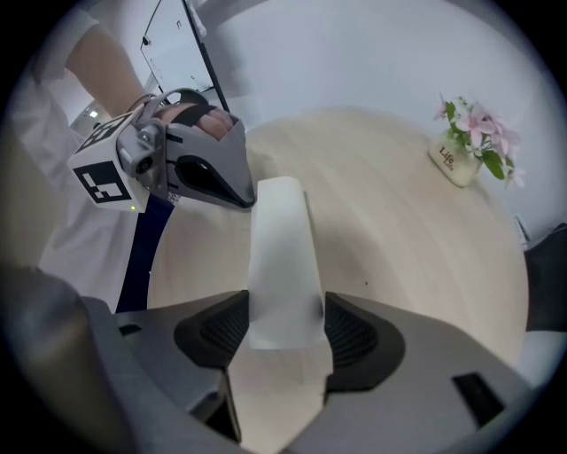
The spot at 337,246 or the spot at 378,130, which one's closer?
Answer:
the spot at 337,246
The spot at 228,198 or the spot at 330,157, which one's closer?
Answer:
the spot at 228,198
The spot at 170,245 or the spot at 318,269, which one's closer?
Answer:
the spot at 318,269
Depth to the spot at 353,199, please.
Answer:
approximately 165 millimeters
